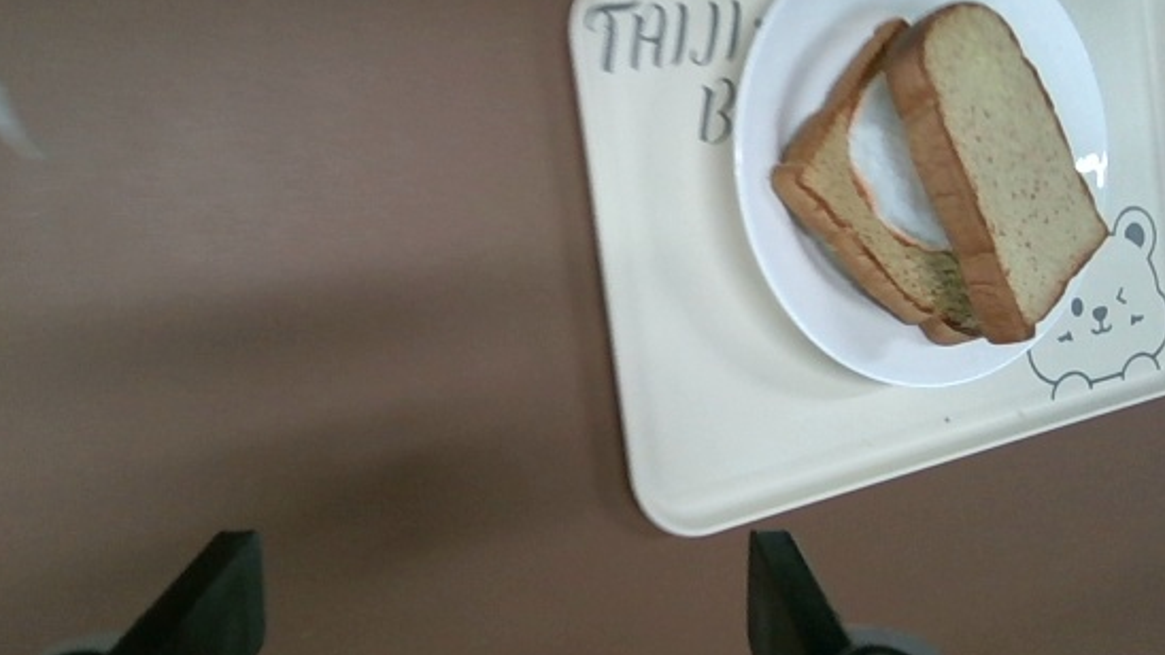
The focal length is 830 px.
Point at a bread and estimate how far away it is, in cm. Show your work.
Pixel: (1012, 200)
Edges: (936, 12), (1053, 304)
Apparent span = sqrt((1053 - 936)^2 + (304 - 12)^2) = 315 px
Real span: about 14.3 cm
Distance = focal length * real span / apparent span = 830 * 14.3 / 315 = 37.7 cm
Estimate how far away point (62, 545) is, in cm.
30.8
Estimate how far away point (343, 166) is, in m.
0.341
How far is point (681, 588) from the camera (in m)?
0.391
